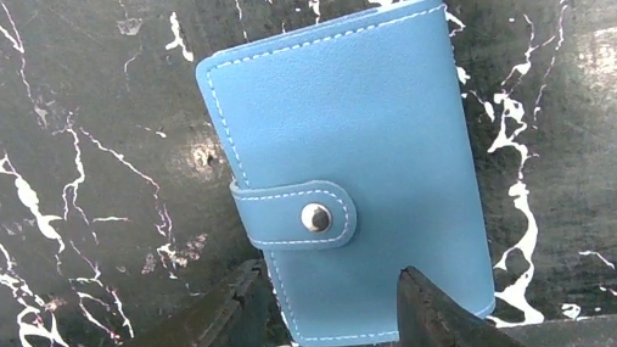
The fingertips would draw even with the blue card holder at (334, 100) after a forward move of 38 millimetres.
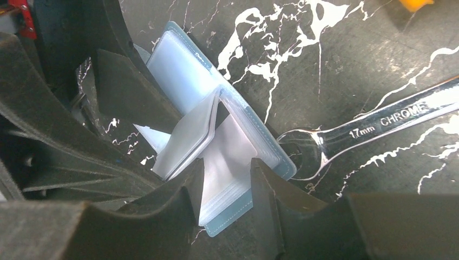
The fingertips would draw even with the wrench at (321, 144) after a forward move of 7 millimetres.
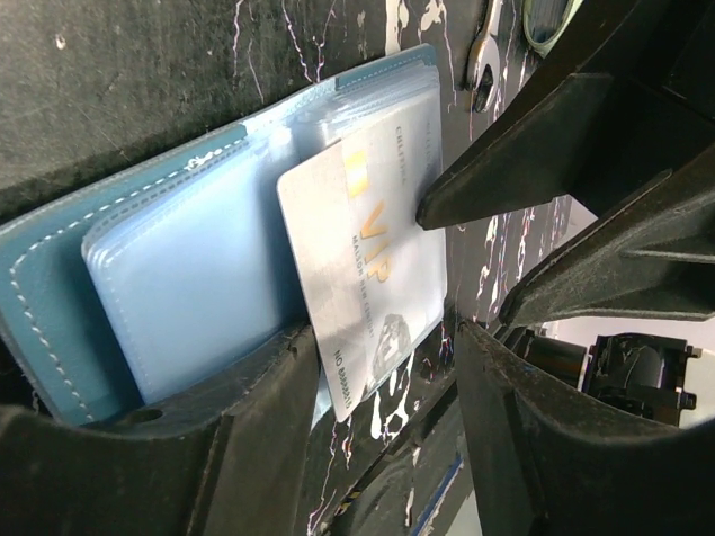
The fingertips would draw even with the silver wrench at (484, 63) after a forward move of 142 millimetres.
